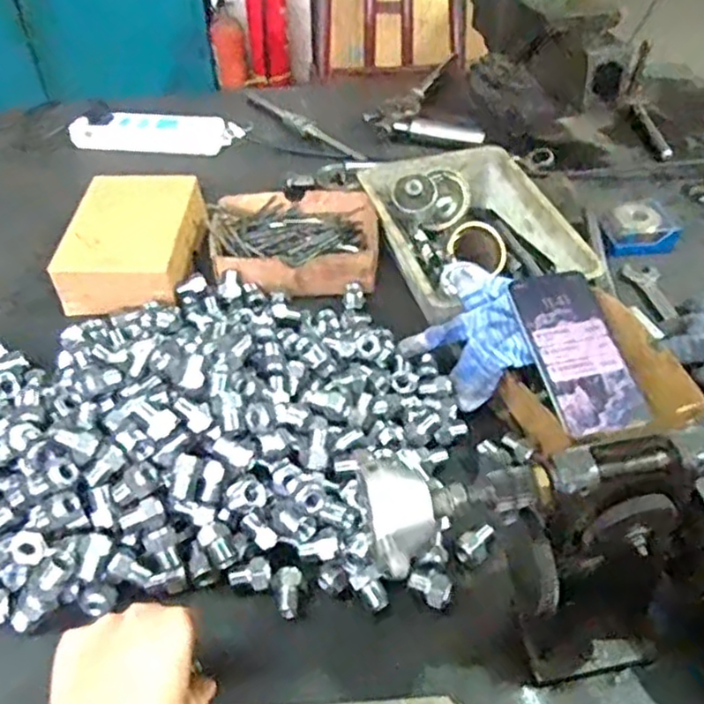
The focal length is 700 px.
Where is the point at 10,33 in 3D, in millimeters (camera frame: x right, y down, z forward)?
(-1078, -1006, 2207)

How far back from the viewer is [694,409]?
0.530 meters

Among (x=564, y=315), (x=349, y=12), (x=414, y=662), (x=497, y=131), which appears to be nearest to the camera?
(x=414, y=662)

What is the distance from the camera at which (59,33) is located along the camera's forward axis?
225.4 cm

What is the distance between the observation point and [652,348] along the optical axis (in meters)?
0.613

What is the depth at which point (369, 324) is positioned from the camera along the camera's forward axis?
678mm

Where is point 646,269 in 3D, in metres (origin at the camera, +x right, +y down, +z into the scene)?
(0.319, -0.089, 0.759)

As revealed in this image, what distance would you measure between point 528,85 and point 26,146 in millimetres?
702

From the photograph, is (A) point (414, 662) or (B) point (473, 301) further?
(B) point (473, 301)

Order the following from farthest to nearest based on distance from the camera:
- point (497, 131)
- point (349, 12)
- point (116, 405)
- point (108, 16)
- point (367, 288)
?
point (108, 16)
point (349, 12)
point (497, 131)
point (367, 288)
point (116, 405)

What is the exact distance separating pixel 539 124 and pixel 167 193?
1.841 feet

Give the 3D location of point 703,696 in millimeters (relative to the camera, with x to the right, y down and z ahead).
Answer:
(222, 218, 442)

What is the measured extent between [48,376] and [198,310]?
0.487 ft

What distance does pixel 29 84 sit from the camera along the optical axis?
7.499 ft

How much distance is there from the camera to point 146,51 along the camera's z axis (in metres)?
2.345

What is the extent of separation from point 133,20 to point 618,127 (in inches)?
74.52

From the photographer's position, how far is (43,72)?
229.0 centimetres

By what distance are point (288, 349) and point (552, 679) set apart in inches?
12.19

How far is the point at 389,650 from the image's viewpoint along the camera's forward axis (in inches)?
17.98

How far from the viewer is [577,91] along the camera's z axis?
0.965 meters

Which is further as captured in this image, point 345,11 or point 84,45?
point 84,45

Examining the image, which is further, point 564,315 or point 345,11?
point 345,11

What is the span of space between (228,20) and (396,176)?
6.023 ft
